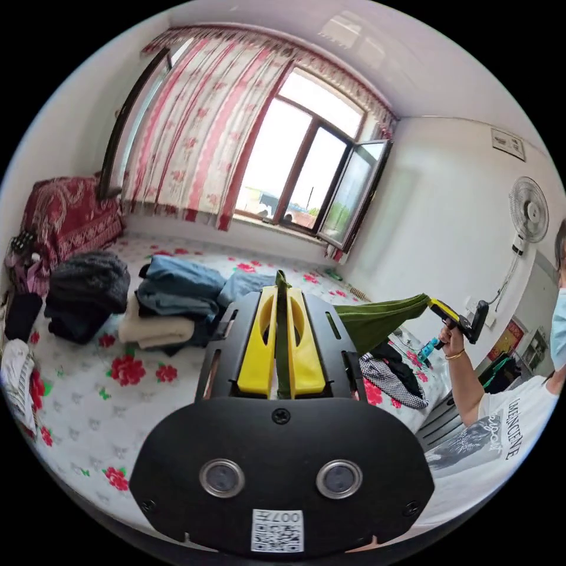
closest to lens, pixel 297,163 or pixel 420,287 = Pixel 420,287
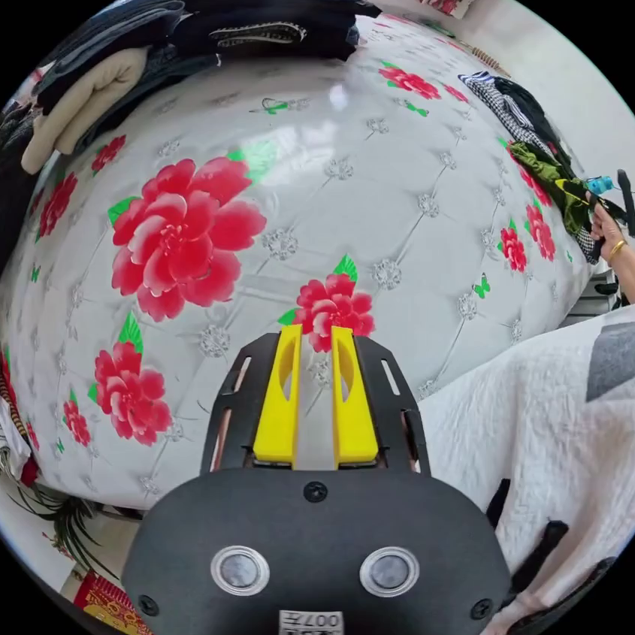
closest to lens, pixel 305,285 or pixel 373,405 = Pixel 373,405
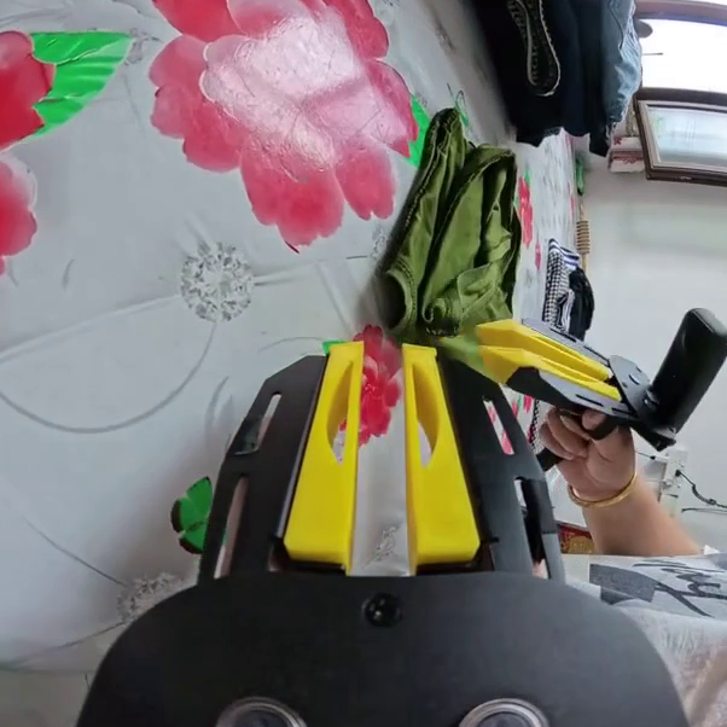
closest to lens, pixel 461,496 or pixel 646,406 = Pixel 461,496
